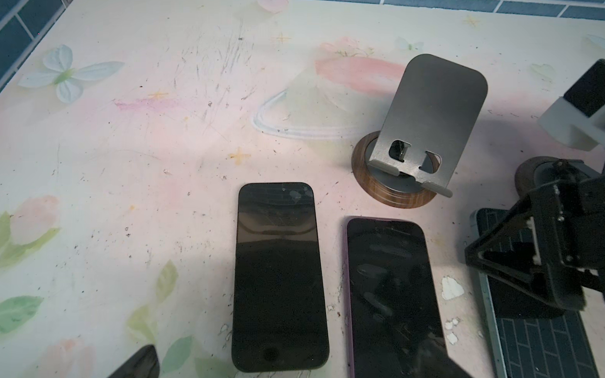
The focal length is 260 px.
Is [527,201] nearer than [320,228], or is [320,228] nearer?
[527,201]

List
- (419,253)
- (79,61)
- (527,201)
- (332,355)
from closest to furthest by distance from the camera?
(527,201) < (332,355) < (419,253) < (79,61)

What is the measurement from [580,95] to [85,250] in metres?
0.377

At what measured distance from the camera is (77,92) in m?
0.309

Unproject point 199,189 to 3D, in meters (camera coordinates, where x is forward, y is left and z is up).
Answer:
(0.255, 0.105, -0.001)

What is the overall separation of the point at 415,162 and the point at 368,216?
0.063 m

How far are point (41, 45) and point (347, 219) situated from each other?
0.468 meters

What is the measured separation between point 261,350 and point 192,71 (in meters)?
0.327

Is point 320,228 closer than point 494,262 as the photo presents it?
No

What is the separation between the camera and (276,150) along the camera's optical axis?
0.290 meters

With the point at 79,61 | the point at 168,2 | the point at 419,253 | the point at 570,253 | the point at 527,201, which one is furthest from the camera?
the point at 168,2

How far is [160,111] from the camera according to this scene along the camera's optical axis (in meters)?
0.303

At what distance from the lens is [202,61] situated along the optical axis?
0.359 meters

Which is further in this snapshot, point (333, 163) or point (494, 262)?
point (333, 163)

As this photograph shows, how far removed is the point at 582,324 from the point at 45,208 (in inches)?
18.94

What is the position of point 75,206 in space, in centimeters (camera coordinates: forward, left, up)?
(23.1, 21.6, -1.5)

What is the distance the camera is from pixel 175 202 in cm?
24.5

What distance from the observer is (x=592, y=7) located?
543 mm

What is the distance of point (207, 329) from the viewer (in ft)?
0.627

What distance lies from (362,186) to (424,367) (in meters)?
0.199

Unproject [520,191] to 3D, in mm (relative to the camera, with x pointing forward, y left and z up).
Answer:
(288, -226, -3)

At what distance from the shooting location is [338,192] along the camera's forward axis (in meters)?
0.271

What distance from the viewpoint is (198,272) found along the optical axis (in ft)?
0.699
